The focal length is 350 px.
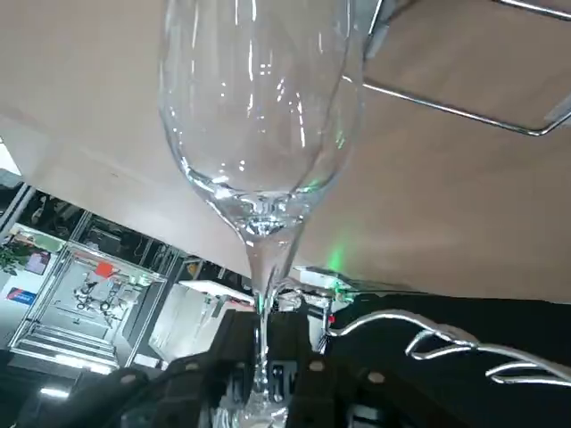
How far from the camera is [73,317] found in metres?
4.88

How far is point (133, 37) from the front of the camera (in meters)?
0.40

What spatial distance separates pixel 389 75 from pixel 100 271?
5.46 metres

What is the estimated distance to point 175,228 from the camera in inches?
49.24

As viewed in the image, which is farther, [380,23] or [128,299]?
[128,299]

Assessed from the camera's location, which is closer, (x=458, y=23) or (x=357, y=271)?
(x=458, y=23)

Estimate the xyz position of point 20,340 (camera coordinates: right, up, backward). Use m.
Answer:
(-3.447, -1.577, -4.398)

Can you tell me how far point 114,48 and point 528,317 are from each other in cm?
105.0

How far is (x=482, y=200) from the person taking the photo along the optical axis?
19.02 inches

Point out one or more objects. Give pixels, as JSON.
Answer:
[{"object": "goblet", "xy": [260, 116]}]

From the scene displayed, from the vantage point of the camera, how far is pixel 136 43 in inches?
16.24

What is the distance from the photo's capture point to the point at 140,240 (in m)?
4.77

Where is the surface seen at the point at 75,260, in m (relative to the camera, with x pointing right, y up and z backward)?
(-3.016, -0.612, -4.851)

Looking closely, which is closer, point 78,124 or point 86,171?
point 78,124

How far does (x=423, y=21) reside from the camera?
28.1cm

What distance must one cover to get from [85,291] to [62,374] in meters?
1.12

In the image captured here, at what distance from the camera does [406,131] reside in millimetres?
406

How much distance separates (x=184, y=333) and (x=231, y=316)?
4.47m
